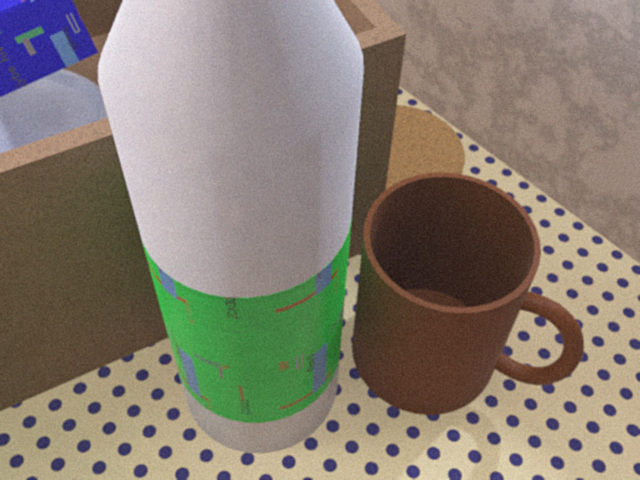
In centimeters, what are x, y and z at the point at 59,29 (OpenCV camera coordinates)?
(-12.1, -9.7, 35.1)

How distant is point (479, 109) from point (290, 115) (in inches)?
22.39

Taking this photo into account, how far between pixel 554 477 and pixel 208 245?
0.252 meters

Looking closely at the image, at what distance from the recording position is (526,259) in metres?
0.378

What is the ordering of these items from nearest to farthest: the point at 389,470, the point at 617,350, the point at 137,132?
the point at 137,132 < the point at 389,470 < the point at 617,350

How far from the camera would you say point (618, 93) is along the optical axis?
2.034ft

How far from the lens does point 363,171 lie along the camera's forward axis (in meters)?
0.429

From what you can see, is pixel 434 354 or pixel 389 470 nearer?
pixel 434 354

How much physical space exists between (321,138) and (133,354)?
0.257m

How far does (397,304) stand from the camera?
13.91 inches

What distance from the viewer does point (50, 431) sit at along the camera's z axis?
1.367 ft

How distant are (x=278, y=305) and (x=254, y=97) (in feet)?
0.335

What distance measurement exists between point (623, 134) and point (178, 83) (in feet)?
1.689

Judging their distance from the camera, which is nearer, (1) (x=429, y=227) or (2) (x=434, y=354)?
(2) (x=434, y=354)

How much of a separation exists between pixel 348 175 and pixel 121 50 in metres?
0.089

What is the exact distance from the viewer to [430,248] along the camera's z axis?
17.32 inches

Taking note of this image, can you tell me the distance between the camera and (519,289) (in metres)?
0.349

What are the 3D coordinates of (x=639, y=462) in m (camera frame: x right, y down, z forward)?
(0.174, 0.121, 0.413)

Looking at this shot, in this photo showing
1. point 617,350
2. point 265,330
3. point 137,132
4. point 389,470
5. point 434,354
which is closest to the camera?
point 137,132

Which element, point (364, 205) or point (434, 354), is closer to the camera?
point (434, 354)

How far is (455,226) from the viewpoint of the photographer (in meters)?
0.420

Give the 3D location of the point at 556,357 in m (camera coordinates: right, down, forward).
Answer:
(0.141, 0.070, 0.451)

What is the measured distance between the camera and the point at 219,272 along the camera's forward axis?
276 mm
